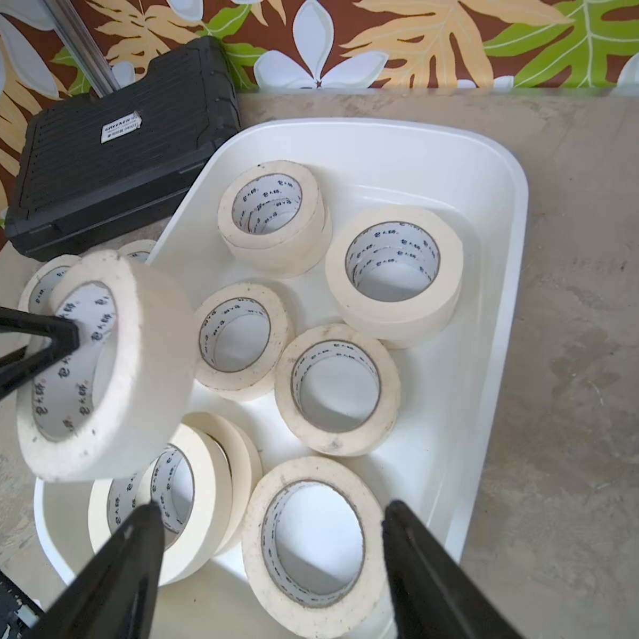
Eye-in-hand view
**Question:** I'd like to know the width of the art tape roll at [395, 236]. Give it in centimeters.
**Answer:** 11.9

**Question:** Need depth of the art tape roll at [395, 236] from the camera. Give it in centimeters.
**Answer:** 35.2

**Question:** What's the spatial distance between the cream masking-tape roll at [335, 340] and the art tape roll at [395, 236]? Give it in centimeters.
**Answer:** 11.3

